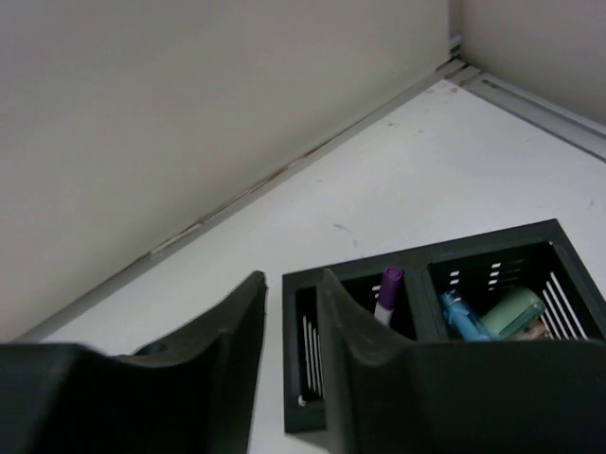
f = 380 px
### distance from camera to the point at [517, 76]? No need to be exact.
51 centimeters

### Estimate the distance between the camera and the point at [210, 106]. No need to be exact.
44 centimeters

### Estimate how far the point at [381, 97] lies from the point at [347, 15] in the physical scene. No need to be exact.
14 centimeters

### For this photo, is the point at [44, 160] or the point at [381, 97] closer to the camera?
The point at [44, 160]

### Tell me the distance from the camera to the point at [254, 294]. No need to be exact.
12 centimeters

